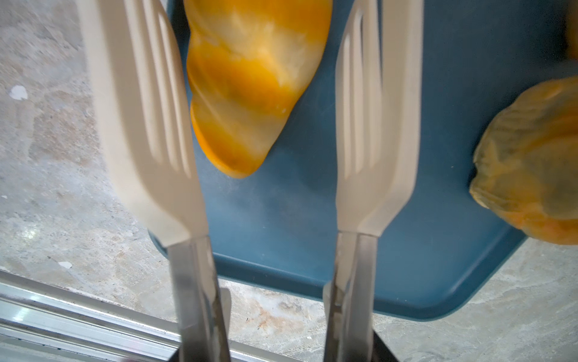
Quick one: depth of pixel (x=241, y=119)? about 0.09 m
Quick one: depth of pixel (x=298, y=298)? about 0.18 m
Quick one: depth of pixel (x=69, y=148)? about 0.12 m
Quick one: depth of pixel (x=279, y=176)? about 0.13 m
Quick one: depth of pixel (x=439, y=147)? about 0.13 m
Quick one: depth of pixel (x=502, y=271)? about 0.19 m
